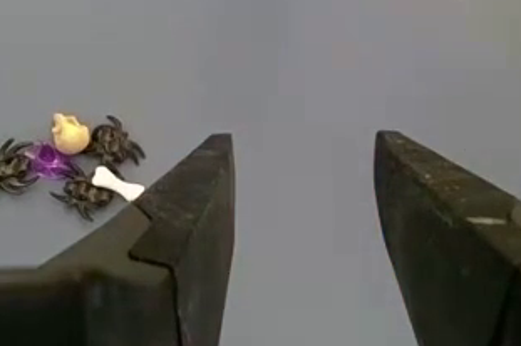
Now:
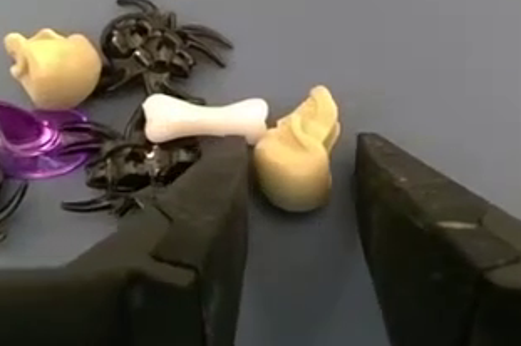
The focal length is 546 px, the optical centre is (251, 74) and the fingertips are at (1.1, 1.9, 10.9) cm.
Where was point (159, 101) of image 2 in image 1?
[103, 169]
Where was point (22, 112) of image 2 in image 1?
[50, 147]
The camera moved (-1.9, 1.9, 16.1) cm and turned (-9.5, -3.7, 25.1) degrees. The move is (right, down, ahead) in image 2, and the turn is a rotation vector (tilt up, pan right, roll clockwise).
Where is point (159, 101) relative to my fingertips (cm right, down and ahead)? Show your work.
In image 1: (103, 169)
Lens distortion: small, but there's too little parallax to triangulate reliably
Depth by eye ≈ 11.0 cm
Right of the camera = (x - centre x) × depth / focal length = (159 - 251) × 11.0 / 546 = -1.9 cm
Down from the camera = (y - centre y) × depth / focal length = (101 - 74) × 11.0 / 546 = 0.5 cm
Offset = (right, down, depth) - fingertips = (-1.9, 0.5, 11.0) - (1.1, 1.9, 10.9) = (-3.0, -1.4, 0.1) cm
Between the fingers? maybe
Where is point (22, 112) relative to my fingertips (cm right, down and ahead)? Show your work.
In image 1: (50, 147)
Lens distortion: small
Corrected for the turn = (50, 147) rotated by (9.5, 3.7, -25.1) degrees = (120, 126)
Disparity in x = 120 - 22 = 98 px
Pixels from centre = 120 - 251 = -131 px
Depth = (focal length × move right - pixels from centre × move ahead) / disparity = (546 × (-1.9) - (-131) × 16.1) / 98 = (-1037.4 - (-2109.1)) / 98 = 1071.7 / 98 = 10.9 cm
Right of the camera = (x - centre x) × depth / focal length = (22 - 251) × 10.9 / 546 = -4.6 cm
Down from the camera = (y - centre y) × depth / focal length = (112 - 74) × 10.9 / 546 = 0.8 cm
Offset = (right, down, depth) - fingertips = (-4.6, 0.8, 10.9) - (1.1, 1.9, 10.9) = (-5.7, -1.1, 0.0) cm
Between the fingers? no
